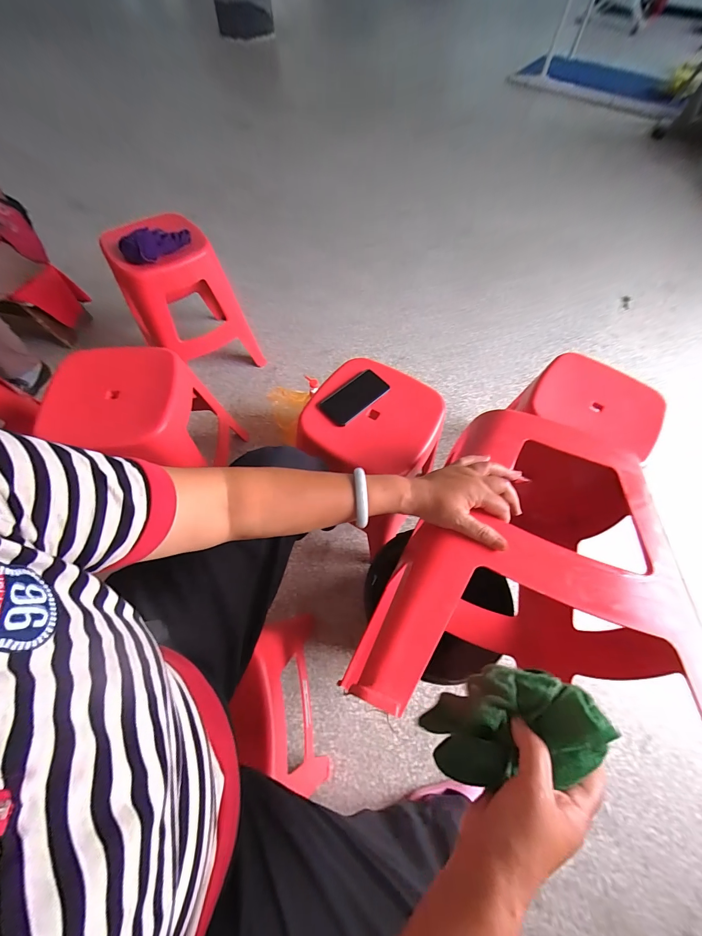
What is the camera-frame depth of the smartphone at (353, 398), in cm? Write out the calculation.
Edges: (326, 418), (379, 377)
True size across the view ≈ 15.3 cm
Size in pixels = sqrt((379 - 326)^2 + (418 - 377)^2) = 67 px
Focal length ≈ 330 px
Distance = focal length * true size / size in pixels = 330 * 15.3 / 67 = 75.4 cm
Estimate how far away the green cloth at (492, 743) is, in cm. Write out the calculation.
Edges: (418, 726), (610, 722)
True size across the view ≈ 18.4 cm
Size in pixels = sqrt((610 - 418)^2 + (726 - 722)^2) = 192 px
Distance = focal length * true size / size in pixels = 330 * 18.4 / 192 = 31.6 cm
